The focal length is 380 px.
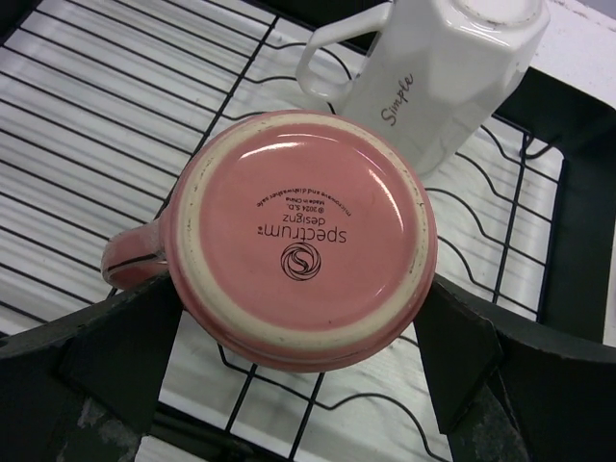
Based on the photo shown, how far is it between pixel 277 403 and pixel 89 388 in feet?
0.471

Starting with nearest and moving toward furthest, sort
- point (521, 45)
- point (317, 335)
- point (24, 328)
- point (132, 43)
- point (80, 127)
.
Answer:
point (317, 335), point (521, 45), point (24, 328), point (80, 127), point (132, 43)

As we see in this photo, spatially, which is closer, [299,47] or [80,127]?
[80,127]

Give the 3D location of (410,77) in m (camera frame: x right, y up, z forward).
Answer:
(0.046, 0.075, 0.180)

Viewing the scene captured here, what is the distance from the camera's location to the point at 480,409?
8.6cm

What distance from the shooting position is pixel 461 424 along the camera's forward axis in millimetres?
98

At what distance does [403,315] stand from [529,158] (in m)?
0.254

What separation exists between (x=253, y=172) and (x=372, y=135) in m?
0.039

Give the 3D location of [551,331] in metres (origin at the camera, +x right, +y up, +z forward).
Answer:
(0.055, -0.023, 0.086)

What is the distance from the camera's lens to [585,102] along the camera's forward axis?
0.252 metres

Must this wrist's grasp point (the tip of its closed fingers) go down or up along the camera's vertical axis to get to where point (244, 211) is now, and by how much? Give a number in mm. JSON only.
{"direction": "up", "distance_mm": 31}

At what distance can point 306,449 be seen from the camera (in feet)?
0.717

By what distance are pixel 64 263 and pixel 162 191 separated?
0.232 ft

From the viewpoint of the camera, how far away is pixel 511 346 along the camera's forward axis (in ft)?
0.246

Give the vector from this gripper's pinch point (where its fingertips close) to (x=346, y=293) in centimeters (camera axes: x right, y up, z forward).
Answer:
(1.7, 0.8, -4.4)

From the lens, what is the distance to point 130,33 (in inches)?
10.61

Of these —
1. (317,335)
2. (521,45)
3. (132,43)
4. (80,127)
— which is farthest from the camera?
(132,43)

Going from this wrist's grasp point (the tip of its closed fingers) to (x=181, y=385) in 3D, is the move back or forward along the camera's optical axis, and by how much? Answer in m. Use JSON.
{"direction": "forward", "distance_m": 0.057}

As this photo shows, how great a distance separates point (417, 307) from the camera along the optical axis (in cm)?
10.9

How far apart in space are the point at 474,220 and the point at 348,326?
21.0 cm

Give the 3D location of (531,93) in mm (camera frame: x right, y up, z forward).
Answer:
(155, 100, 264)

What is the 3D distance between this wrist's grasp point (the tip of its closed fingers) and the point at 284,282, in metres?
0.046

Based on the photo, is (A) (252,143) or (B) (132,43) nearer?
(A) (252,143)

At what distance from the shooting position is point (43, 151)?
9.18 inches

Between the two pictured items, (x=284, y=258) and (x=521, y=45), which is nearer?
(x=284, y=258)

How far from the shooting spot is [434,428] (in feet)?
0.762

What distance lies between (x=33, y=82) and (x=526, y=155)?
1.182 ft
